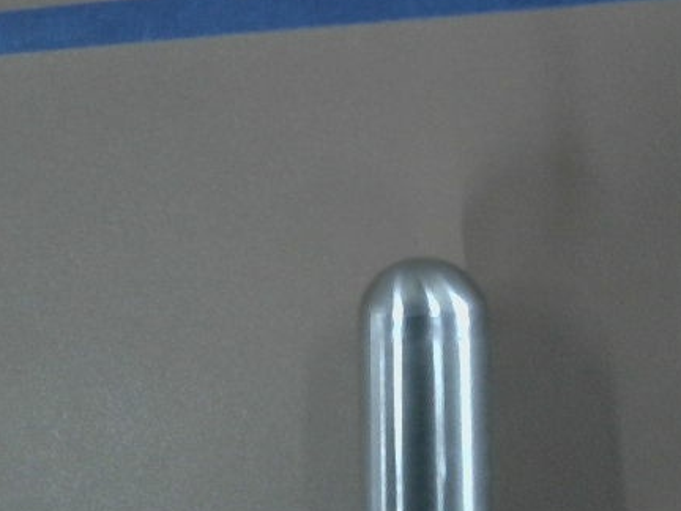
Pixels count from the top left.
So which is further, point (x=109, y=462) or point (x=456, y=354)?
Answer: Point (x=109, y=462)
If I'm looking through this camera, how far away is point (x=672, y=251)?
Answer: 149 mm
How far into the scene is point (x=344, y=254), counting from the camera?
Answer: 165 mm
Need depth of point (x=331, y=63) from the camera.
Answer: 157 mm
